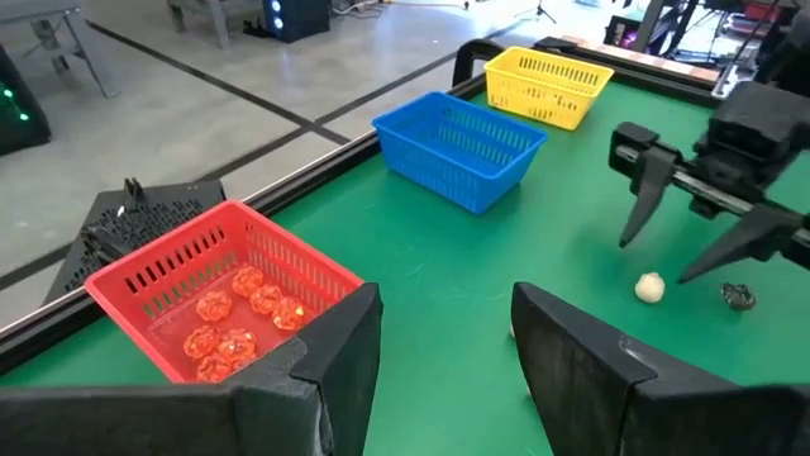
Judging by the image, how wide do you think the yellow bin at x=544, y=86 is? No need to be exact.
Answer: 14 centimeters
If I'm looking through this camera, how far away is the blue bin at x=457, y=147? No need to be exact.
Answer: 51 centimeters
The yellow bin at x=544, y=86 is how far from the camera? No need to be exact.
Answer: 53 centimeters
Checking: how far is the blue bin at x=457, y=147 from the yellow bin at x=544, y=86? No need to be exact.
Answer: 15 centimeters
